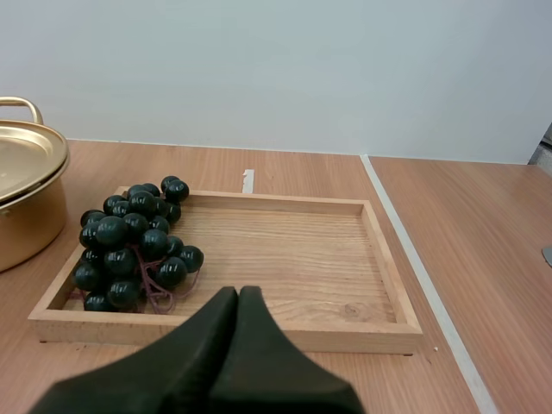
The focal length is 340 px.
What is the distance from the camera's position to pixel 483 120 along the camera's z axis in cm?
46.2

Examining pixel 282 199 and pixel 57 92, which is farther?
pixel 57 92

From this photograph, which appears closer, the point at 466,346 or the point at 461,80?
the point at 466,346

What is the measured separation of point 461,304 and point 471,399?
3.24 inches

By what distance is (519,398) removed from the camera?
0.709ft

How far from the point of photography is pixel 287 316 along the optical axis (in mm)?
247

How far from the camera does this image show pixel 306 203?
34.3cm

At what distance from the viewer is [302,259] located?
296 millimetres

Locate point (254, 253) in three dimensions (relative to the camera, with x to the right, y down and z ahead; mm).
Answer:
(-21, 38, 297)

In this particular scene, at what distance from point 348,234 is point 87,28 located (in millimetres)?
379

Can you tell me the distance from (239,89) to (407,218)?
0.262 meters

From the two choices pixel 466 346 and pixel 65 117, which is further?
pixel 65 117

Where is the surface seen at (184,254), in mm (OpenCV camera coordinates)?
(-69, 32, 245)

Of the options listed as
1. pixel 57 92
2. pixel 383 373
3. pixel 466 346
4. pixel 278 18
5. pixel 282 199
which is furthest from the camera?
pixel 57 92

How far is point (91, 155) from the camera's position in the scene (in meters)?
0.435

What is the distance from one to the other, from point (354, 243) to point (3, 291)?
0.293m

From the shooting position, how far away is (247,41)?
0.397 meters

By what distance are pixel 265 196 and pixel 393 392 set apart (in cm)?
20.6

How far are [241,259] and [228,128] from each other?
0.234m

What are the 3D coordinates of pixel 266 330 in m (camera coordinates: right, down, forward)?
(-0.003, 0.030, 0.083)

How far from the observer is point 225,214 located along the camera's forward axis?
0.339 m

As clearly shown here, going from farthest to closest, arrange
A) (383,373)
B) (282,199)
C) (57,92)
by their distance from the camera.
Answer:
(57,92), (282,199), (383,373)

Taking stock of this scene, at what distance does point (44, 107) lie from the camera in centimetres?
43.9
